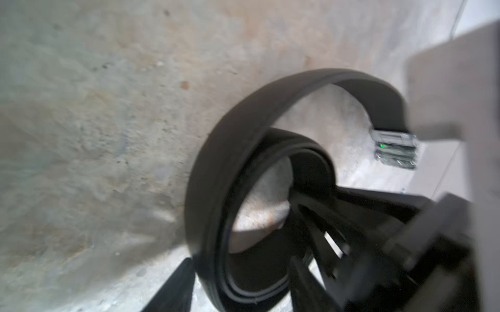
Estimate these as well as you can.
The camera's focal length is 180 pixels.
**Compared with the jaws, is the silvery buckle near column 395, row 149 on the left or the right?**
right

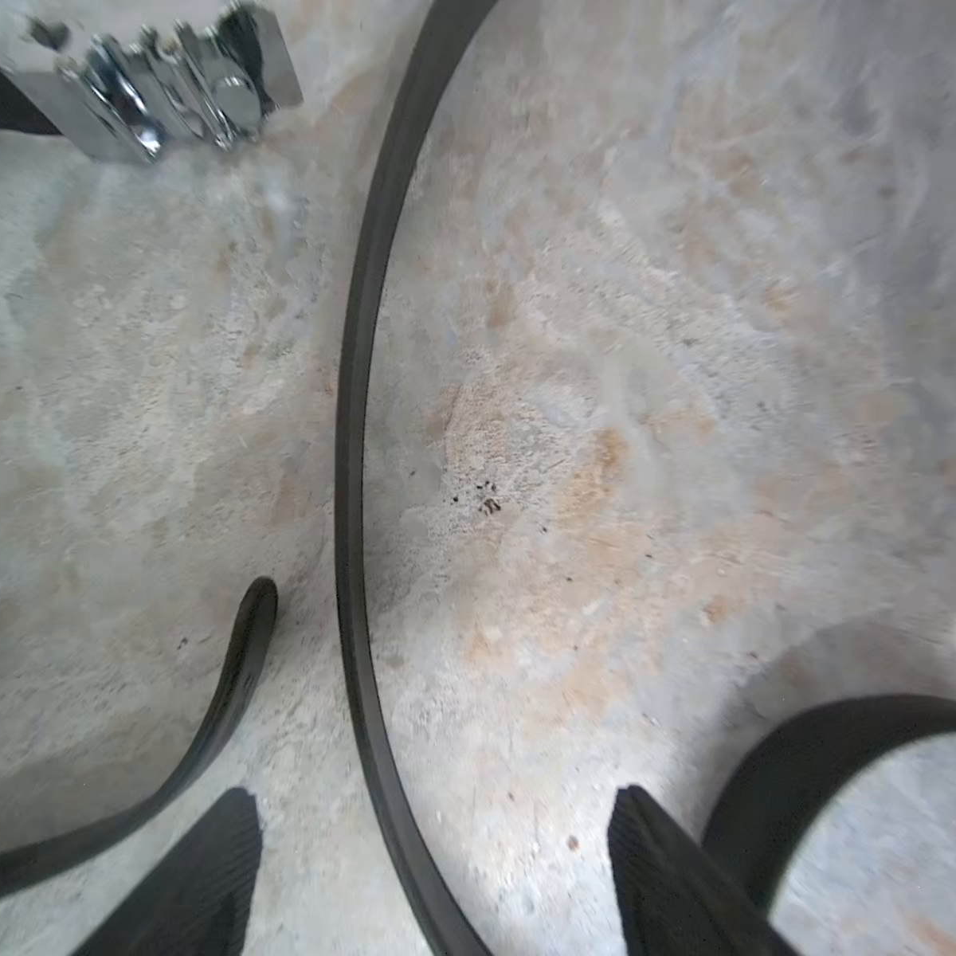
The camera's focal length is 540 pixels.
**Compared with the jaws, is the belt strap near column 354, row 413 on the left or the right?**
left

